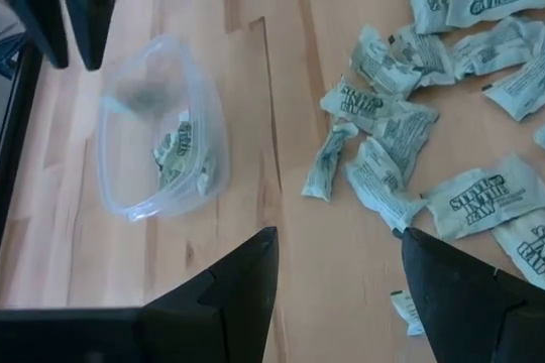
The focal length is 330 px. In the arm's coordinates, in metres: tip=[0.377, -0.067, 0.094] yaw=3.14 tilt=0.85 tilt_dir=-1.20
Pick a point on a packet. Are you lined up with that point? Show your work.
Packet: pixel (486, 196)
Spot straight below the gripper: (389, 278)
Offset right in the picture ≈ 0.056 m
Offset up in the picture ≈ 0.036 m
Picture right, in the arm's axes = (cos(yaw), sin(yaw)) = (cos(3.14), sin(3.14)) = (-1.000, 0.002)
Picture up, in the arm's axes = (-sin(yaw), cos(yaw)) = (-0.002, -1.000)
Move = offset right * picture right + offset up * picture up = 0.056 * (-1.000, 0.002) + 0.036 * (-0.002, -1.000) = (-0.056, -0.036) m
New position = tip + move = (0.377, -0.067) + (-0.056, -0.036) = (0.321, -0.103) m
Length of the move = sqrt((-0.056)^2 + (-0.036)^2) = 0.067 m
Lined up (within 0.02 m)? 0.067 >= 0.02, so no
